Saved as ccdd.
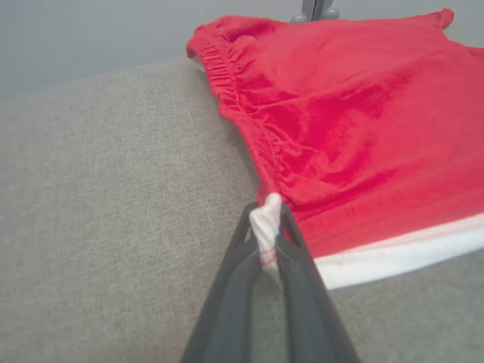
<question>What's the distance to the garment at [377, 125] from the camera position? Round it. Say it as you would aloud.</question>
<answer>Fifteen centimetres.</answer>
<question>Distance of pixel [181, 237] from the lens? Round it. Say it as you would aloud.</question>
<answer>Thirteen centimetres.</answer>
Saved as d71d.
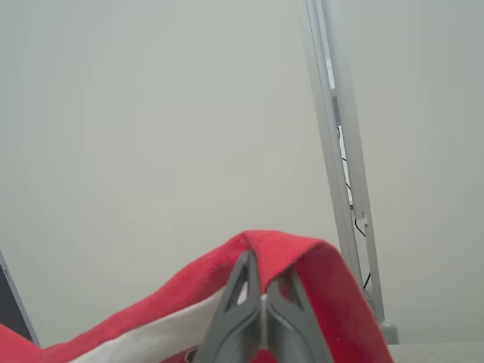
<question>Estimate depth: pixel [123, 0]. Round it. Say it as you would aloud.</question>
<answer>Seventy-six centimetres.</answer>
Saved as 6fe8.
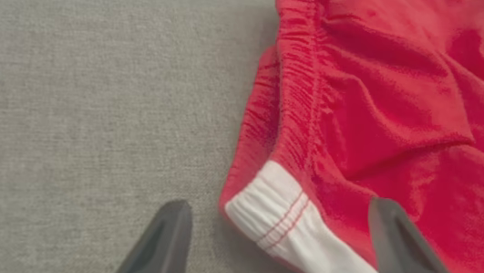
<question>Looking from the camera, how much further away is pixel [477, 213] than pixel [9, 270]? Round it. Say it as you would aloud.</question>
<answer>Three centimetres.</answer>
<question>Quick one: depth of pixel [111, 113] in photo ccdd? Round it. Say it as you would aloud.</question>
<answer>Eighteen centimetres.</answer>
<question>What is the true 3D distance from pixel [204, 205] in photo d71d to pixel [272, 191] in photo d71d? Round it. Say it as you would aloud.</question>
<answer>Sixteen centimetres.</answer>
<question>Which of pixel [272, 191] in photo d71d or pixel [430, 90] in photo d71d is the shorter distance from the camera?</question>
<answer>Pixel [430, 90] in photo d71d.</answer>
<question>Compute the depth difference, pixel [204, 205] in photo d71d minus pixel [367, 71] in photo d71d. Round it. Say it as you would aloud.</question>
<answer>Thirteen centimetres.</answer>
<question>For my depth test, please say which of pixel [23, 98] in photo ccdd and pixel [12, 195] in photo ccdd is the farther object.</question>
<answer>Pixel [23, 98] in photo ccdd.</answer>
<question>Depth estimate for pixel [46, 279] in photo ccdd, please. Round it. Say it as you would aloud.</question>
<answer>Twelve centimetres.</answer>
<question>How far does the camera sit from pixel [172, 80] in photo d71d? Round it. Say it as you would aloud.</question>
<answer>Seventy-five centimetres.</answer>
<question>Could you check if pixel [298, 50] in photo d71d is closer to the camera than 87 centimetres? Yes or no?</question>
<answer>Yes.</answer>
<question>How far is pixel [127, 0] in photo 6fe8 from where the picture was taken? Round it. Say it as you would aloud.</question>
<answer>Twenty-four centimetres.</answer>
